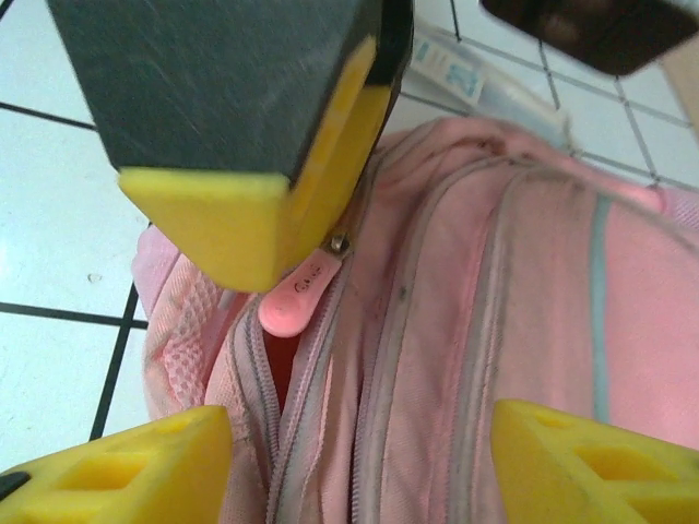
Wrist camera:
What's the distance between point (487,114) and point (89,401) (meters)? Return JSON.
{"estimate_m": 0.320}
Compared to point (270,169), how much farther from the lens is point (541,88) (meters)? Return JSON.
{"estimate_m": 0.327}
Need the closer of point (185,234) and point (389,104) to the camera. Return JSON.
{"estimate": "point (185,234)"}
Estimate, in the real 3D scene, the distance from point (389,104) to point (541,88). In meters, please. Return JSON.
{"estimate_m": 0.324}
Which one is less deep in the scene, point (89,401) or point (487,114)? Return JSON.
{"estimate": "point (89,401)"}
Estimate how far point (517,465) lies from point (185,234) in the physical scene. In meters, please. Return JSON.
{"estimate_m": 0.077}
